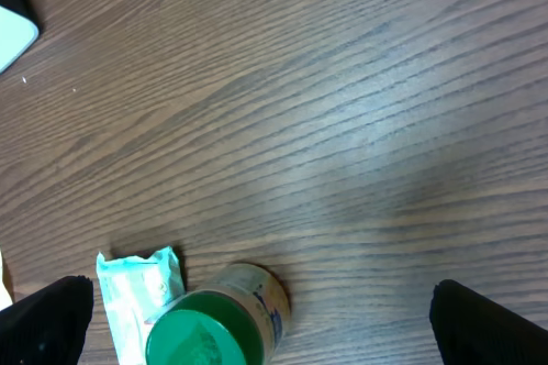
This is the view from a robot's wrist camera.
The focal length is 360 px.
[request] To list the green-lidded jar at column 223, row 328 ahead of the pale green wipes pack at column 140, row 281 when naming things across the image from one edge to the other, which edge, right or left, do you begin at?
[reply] right
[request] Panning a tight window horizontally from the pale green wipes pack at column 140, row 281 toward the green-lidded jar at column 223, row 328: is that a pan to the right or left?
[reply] right
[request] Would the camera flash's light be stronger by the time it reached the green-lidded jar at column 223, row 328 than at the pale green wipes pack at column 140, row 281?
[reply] yes
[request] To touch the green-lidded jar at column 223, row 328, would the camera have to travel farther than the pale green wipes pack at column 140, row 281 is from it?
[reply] no
